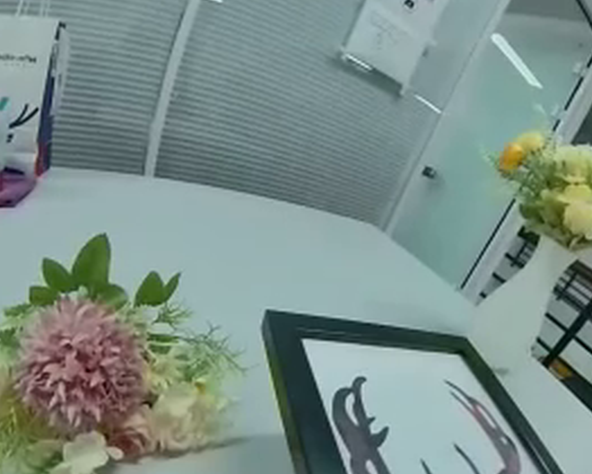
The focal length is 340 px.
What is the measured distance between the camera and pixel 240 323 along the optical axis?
34.8cm

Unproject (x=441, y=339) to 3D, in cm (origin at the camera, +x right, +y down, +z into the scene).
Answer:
(9.0, 6.0, 19.3)

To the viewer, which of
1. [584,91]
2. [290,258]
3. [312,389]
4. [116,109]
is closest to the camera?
[312,389]

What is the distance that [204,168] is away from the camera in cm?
136.2

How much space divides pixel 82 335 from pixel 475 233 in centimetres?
245.6

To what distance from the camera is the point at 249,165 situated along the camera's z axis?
1.43m

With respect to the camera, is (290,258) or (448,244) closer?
(290,258)

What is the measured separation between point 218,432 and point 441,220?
2391 millimetres

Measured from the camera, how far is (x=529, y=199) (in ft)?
1.31

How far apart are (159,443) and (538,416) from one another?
450 millimetres

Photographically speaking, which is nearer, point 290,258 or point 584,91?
point 290,258

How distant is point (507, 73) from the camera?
1779 mm

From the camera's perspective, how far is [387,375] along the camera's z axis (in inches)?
5.89

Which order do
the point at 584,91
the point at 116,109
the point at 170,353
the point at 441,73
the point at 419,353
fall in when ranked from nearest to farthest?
the point at 419,353 → the point at 170,353 → the point at 116,109 → the point at 441,73 → the point at 584,91

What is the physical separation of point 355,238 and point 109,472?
0.74m

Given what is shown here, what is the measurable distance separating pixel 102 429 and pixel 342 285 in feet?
1.35

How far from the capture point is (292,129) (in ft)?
4.70

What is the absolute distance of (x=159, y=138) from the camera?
4.119ft

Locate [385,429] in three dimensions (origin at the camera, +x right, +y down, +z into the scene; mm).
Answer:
(36, 79, 122)

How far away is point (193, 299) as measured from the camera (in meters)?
0.37

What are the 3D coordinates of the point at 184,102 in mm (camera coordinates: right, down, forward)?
(-384, -476, 1244)

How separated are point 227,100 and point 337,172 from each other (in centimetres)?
55.6

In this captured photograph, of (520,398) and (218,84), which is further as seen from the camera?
(218,84)
